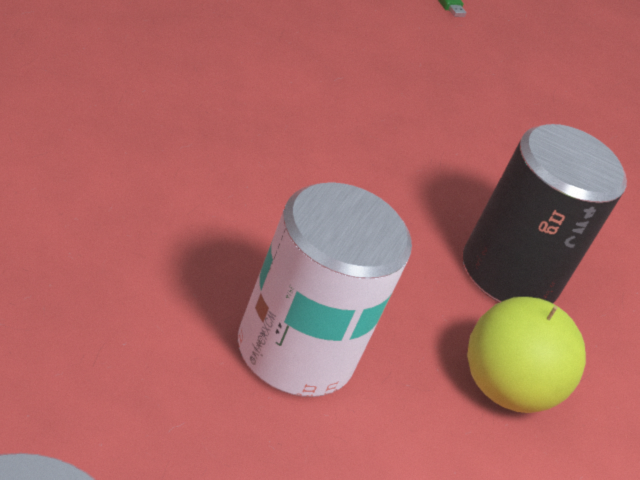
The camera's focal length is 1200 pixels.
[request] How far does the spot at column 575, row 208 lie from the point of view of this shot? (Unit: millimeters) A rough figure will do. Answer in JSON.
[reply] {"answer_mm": 755}
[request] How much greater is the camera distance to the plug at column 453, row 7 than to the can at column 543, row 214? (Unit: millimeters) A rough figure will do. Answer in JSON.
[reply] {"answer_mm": 322}
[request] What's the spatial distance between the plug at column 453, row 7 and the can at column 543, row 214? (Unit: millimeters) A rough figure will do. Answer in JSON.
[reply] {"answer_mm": 376}
